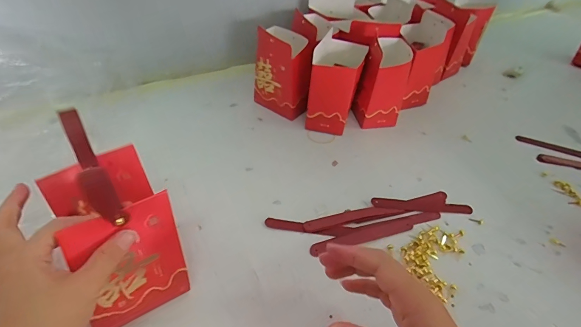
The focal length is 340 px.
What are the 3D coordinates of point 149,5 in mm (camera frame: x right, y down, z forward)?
(-237, -266, 572)

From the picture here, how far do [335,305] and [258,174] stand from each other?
0.199 metres

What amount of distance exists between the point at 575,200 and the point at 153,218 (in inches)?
20.75

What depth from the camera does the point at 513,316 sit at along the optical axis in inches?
13.40

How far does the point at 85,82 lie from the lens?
530 millimetres

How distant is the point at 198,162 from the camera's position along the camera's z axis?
0.476 metres

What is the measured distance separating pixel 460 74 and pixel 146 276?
694 millimetres

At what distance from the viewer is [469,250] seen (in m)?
0.392

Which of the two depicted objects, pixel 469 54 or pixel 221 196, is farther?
pixel 469 54

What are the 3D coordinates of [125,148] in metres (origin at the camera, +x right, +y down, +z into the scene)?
(-0.160, -0.014, 0.331)

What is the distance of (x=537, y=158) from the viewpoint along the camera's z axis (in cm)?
52.0

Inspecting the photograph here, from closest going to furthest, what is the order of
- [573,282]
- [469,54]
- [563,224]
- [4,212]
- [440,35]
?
[4,212] → [573,282] → [563,224] → [440,35] → [469,54]

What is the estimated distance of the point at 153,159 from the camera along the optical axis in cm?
48.5

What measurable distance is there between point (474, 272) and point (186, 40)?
22.15 inches

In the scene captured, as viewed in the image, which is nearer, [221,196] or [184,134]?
[221,196]

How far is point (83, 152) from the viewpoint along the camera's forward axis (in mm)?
309

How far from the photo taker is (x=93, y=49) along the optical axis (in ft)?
1.759

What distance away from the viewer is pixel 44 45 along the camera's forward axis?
0.502 metres

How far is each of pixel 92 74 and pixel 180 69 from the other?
0.453 ft

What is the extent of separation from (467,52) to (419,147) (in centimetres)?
31.2

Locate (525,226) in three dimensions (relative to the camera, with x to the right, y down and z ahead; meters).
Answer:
(0.296, 0.080, 0.429)

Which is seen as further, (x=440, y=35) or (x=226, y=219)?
(x=440, y=35)

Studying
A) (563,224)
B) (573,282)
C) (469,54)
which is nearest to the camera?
(573,282)
